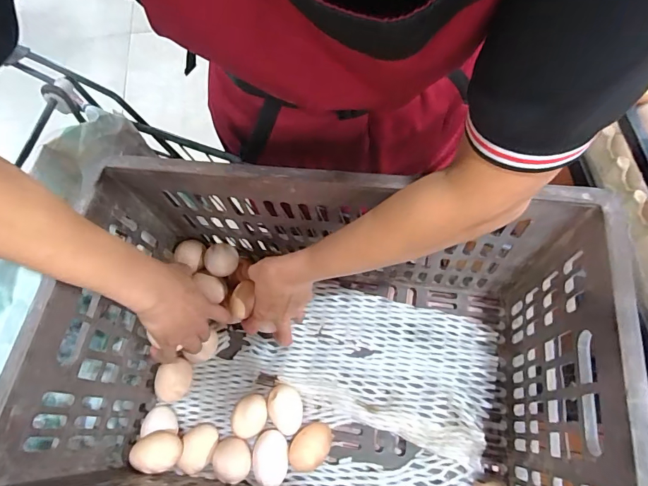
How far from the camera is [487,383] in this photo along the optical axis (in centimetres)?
49.4

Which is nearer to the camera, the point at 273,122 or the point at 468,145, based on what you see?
the point at 468,145

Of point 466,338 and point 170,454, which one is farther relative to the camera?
point 466,338

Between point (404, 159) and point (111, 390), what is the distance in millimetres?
412

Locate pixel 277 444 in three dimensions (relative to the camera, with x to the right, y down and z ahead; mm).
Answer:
(-53, 231, 476)

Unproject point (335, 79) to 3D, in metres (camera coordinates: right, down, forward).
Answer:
(0.008, -0.114, 0.288)

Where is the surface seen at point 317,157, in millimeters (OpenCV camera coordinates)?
(-7, -95, 459)

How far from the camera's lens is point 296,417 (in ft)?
1.594

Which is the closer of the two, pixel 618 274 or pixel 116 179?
pixel 618 274

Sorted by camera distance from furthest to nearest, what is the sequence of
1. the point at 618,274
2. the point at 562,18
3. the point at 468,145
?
the point at 618,274
the point at 468,145
the point at 562,18

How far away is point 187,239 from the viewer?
0.522 meters

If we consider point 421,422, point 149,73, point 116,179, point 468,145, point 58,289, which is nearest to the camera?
point 468,145

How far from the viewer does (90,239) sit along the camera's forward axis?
0.326 metres

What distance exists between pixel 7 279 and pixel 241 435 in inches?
11.50

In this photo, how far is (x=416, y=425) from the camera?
0.482 m

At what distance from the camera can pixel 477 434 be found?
463 millimetres

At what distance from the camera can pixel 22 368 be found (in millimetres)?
331

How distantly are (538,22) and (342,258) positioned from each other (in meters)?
0.224

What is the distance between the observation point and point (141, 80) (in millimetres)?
1565

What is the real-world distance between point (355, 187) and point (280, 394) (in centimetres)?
27.4

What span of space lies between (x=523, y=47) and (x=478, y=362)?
40.9cm

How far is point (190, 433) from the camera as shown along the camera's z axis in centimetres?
49.1

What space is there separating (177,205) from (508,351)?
16.84 inches
